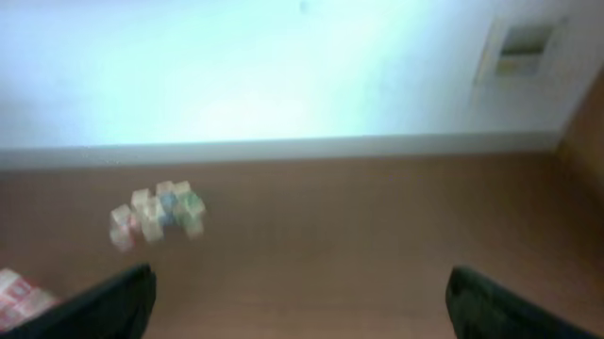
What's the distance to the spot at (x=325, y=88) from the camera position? approximately 63.8 centimeters
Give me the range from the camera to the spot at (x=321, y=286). approximately 48.3 centimeters
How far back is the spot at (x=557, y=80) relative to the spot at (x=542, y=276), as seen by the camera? approximately 14.1 centimeters
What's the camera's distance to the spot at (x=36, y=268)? approximately 53.8 centimeters
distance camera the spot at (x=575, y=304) approximately 43.9 centimeters
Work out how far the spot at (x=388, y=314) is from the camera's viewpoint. approximately 44.3 centimeters
